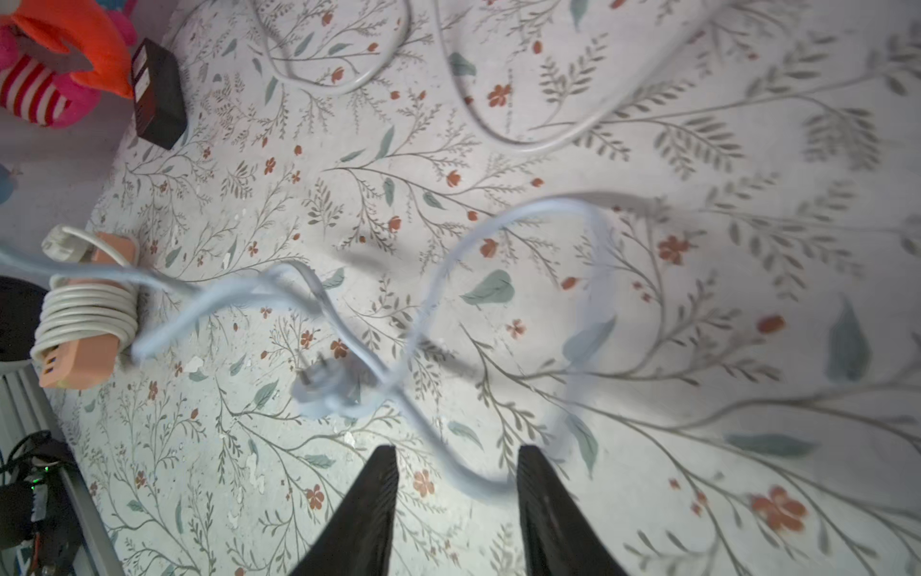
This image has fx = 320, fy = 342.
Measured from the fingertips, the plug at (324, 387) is 0.155m away.
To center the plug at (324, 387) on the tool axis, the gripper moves 0.092m left and 0.070m down.
